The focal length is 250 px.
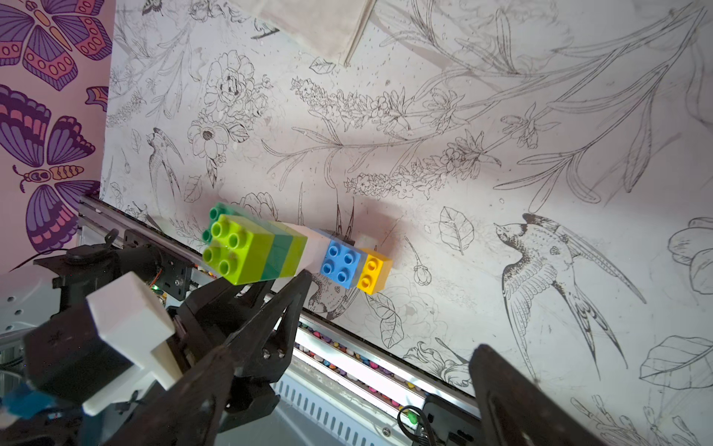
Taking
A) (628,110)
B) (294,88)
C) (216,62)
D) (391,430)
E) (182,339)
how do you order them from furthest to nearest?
(216,62)
(294,88)
(391,430)
(628,110)
(182,339)

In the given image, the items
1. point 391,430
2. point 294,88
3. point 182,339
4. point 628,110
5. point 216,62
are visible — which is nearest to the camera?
point 182,339

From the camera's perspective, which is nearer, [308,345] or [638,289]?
[638,289]

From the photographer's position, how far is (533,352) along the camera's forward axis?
0.24 metres

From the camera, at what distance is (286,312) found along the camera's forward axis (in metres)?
0.21

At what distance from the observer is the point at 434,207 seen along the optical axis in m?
0.28

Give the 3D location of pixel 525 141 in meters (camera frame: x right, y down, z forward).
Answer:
(0.167, -0.068, 0.239)

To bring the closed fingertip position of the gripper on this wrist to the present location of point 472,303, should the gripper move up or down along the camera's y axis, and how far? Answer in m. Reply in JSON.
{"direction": "down", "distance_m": 0.032}

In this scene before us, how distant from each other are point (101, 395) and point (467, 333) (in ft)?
0.94

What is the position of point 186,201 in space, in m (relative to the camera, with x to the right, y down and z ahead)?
(-0.291, -0.027, 0.444)

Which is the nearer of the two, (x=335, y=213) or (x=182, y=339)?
(x=182, y=339)

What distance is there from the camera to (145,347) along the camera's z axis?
0.411 ft

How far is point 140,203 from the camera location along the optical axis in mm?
501

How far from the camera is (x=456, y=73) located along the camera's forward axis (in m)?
0.26

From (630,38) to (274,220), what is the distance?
1.325 ft

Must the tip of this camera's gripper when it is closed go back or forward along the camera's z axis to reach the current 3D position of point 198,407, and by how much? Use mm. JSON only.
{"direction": "back", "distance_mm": 18}

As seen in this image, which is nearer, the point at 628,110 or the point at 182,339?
the point at 182,339

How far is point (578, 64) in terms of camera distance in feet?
0.73

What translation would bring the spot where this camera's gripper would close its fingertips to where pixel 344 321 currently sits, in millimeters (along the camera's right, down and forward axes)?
(-9, 74, 230)

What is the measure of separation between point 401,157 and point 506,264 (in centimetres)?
14.9

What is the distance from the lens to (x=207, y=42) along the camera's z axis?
1.340 feet

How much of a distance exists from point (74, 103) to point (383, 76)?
2.293 ft

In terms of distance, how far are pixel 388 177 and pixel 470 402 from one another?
24.5 cm

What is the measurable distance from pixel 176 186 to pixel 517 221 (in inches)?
20.70

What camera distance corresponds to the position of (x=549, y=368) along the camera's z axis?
0.780ft

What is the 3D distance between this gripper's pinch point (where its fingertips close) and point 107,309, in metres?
0.12

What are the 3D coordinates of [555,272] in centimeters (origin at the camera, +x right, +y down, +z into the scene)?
(19.2, 4.7, 23.3)
